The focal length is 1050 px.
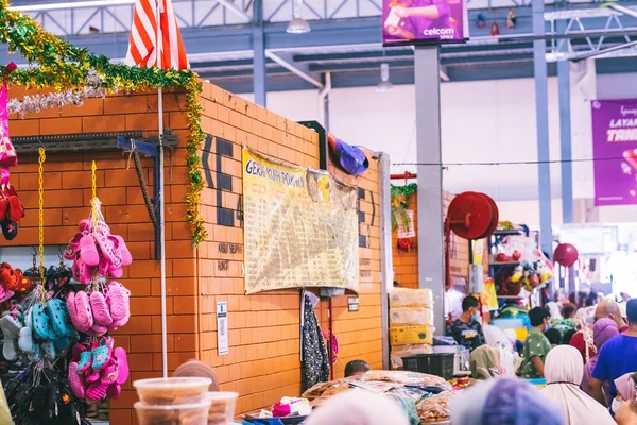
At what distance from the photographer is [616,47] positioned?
20359mm

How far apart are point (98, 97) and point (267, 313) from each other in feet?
7.17

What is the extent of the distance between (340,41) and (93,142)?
17.6 metres

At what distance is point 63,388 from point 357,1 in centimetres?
1909

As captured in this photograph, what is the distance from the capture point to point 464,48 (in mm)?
27969

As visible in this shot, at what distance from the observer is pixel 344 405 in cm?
229

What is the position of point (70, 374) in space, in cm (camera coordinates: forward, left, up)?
(597, 141, -92)

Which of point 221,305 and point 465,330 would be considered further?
point 465,330

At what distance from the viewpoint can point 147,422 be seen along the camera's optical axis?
2.98 meters

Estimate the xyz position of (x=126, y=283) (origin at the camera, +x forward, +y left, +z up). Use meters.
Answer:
(6.75, 1.24, -0.46)

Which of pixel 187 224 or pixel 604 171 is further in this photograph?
pixel 604 171

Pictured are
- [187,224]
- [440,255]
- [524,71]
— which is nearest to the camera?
[187,224]

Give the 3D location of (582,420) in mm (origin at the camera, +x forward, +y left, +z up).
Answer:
(5715, -1440, -1133)

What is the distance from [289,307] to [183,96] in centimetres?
240

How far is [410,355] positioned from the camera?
11.0m

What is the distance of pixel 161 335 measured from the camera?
263 inches

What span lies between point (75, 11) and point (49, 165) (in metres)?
19.0

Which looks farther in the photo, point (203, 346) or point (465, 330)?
point (465, 330)

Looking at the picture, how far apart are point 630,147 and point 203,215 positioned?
20629mm

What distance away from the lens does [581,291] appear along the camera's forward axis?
1050 inches

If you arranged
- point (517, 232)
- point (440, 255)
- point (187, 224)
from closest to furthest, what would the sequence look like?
point (187, 224) → point (440, 255) → point (517, 232)

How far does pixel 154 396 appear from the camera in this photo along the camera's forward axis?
2984mm

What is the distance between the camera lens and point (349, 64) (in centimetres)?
3039
